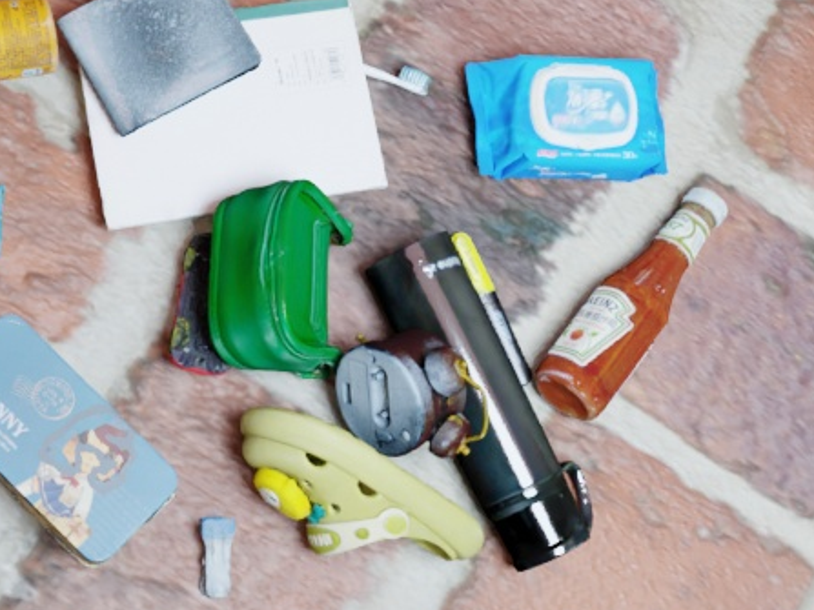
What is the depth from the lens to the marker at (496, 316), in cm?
124.4
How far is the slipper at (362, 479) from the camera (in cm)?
115.2
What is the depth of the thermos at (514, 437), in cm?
120.8
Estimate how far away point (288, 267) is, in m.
1.14
